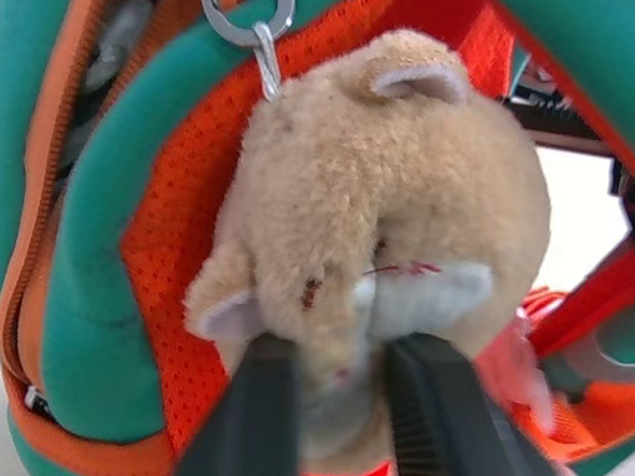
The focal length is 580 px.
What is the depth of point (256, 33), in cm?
8.7
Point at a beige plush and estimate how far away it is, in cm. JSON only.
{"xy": [385, 212], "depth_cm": 8.3}
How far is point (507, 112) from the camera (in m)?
0.097
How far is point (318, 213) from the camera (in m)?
0.080
